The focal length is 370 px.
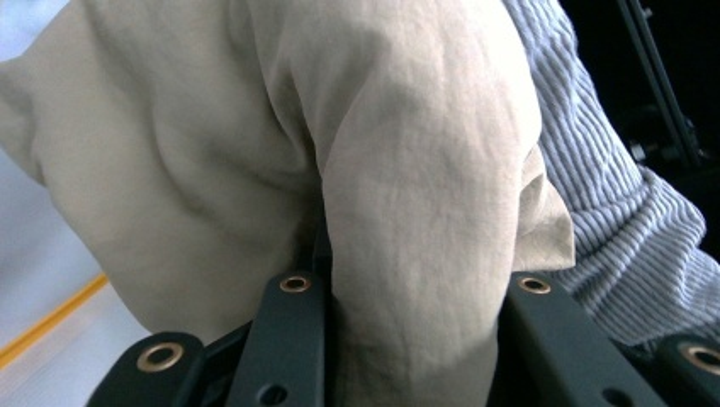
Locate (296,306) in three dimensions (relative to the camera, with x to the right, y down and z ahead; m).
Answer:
(-0.012, 0.019, 0.069)

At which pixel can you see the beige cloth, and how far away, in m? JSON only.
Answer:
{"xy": [382, 170], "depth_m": 0.067}

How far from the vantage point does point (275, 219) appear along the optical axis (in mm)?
108

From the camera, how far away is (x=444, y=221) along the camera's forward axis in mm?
66

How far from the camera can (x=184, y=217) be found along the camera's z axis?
11.0 cm

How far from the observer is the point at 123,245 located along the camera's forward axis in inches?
4.07

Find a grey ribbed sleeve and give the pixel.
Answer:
(612, 211)

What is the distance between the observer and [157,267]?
10.8 cm

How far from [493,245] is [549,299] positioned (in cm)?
1.7

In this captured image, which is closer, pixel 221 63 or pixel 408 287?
pixel 408 287

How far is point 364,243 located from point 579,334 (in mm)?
39

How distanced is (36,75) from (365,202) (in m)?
0.101

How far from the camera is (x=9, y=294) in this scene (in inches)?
6.00

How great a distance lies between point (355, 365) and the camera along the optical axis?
70mm

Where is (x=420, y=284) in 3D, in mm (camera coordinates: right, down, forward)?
(11, 14, 66)

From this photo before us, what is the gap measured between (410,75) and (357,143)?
1.5 centimetres

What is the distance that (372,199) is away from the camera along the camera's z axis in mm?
67

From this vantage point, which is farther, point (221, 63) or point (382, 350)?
point (221, 63)
